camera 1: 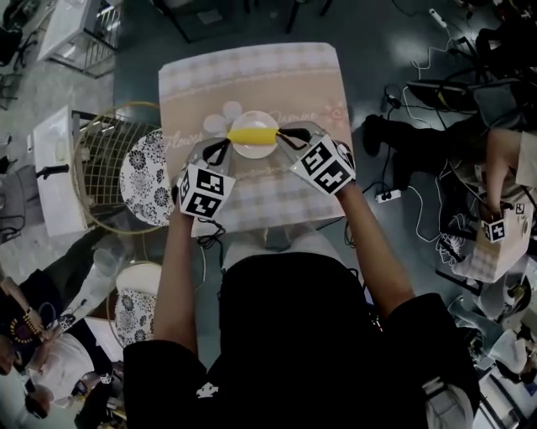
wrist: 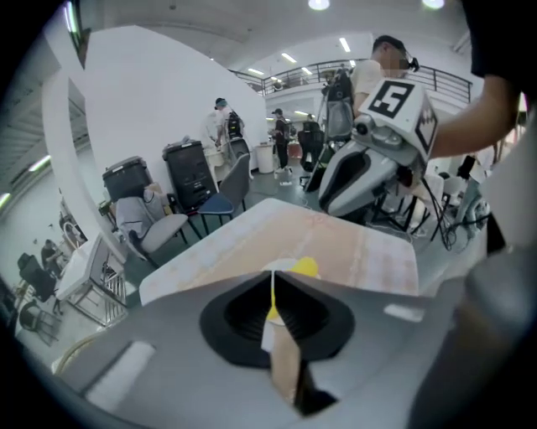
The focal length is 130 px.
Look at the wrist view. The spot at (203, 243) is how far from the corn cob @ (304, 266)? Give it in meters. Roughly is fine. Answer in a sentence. I'd say 0.3m.
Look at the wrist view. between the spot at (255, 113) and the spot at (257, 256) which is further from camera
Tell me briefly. The spot at (255, 113), by depth.
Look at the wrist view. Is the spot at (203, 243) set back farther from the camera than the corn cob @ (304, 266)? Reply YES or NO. YES.
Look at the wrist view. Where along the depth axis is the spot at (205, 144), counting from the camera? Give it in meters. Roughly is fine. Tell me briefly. About 2.3m from the camera.
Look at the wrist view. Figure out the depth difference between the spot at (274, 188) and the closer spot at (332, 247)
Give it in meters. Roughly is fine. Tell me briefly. Looks like 2.2m.
